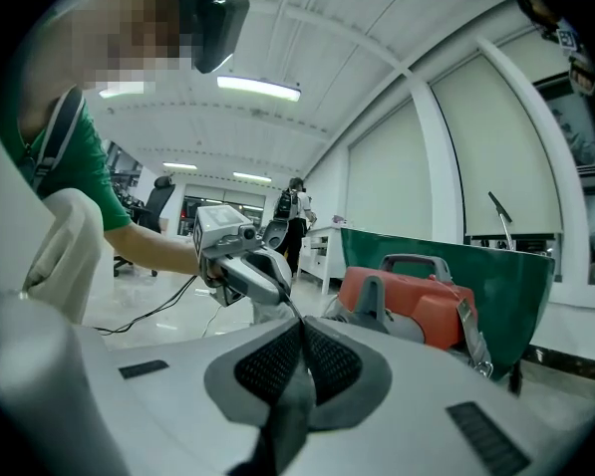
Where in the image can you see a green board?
(464,265)

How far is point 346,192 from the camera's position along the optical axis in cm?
253.6

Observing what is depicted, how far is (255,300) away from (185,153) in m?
5.555

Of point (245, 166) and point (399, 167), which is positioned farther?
point (245, 166)

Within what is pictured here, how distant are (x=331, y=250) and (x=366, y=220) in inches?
31.05

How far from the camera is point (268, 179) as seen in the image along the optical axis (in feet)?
15.105

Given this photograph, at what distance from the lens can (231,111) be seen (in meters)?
2.211

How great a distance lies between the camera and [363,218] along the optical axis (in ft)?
6.723

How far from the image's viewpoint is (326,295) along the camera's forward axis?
4.974 feet

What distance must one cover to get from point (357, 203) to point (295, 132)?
6.034ft

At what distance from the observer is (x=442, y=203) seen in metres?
0.881

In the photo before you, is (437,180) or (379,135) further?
(379,135)

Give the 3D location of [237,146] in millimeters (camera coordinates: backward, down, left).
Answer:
(-3522, -2403, 1578)

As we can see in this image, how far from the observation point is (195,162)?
3891 millimetres

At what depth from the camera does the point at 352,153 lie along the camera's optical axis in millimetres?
2530

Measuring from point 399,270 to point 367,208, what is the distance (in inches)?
64.63

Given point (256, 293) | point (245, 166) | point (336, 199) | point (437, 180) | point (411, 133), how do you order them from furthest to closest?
1. point (245, 166)
2. point (336, 199)
3. point (411, 133)
4. point (437, 180)
5. point (256, 293)

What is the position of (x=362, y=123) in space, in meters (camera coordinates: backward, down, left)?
(-1.982, -1.842, -1.016)
